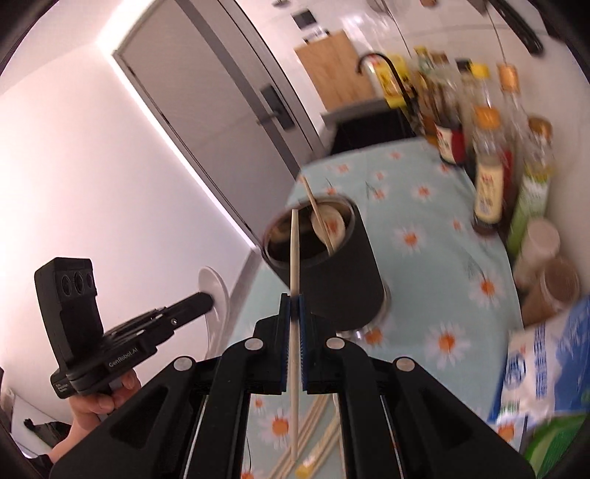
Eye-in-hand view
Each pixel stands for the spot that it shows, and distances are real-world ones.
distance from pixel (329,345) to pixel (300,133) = 48.6 inches.
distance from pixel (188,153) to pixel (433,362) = 66.5 inches.
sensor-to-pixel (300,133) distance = 44.6 inches.
